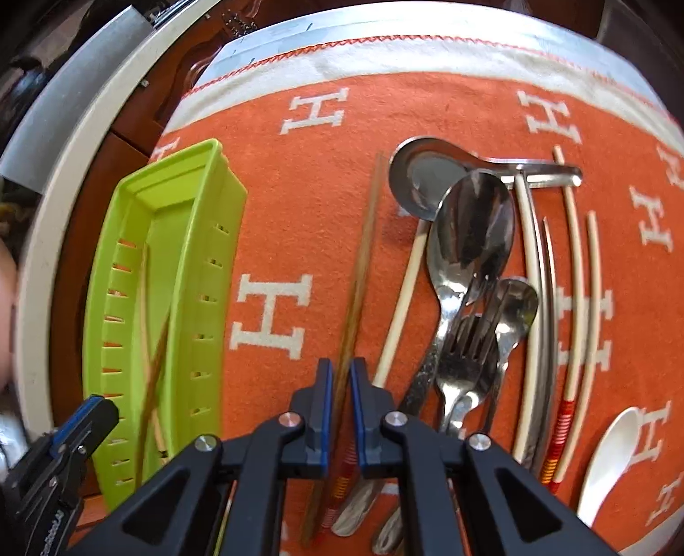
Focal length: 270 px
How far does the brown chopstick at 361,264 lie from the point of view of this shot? 0.137 m or so.
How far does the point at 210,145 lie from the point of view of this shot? 0.128 m or so.
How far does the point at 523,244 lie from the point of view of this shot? 0.117 m or so.
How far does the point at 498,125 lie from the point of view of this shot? 0.135 m or so.
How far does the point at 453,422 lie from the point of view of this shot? 0.103 m or so.
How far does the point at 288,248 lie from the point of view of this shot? 0.150 m or so.
